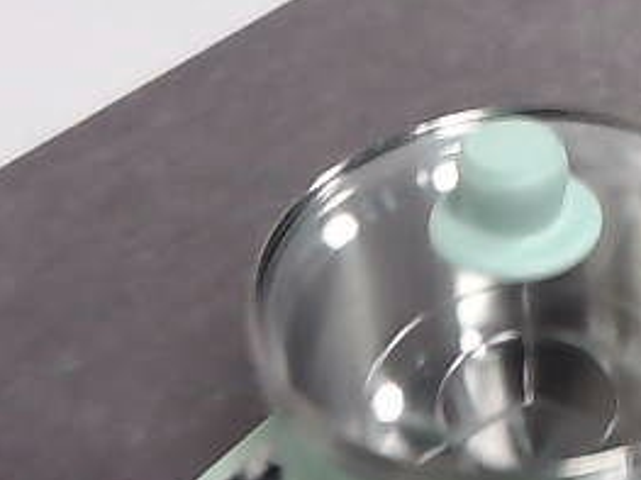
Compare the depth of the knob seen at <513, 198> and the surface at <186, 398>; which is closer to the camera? The knob seen at <513, 198>
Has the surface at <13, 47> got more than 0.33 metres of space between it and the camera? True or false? True
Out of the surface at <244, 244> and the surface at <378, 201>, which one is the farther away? The surface at <244, 244>
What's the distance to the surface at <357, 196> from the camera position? 0.361 metres
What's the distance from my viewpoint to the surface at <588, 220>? 0.299 metres
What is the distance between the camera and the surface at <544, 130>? 0.301 metres
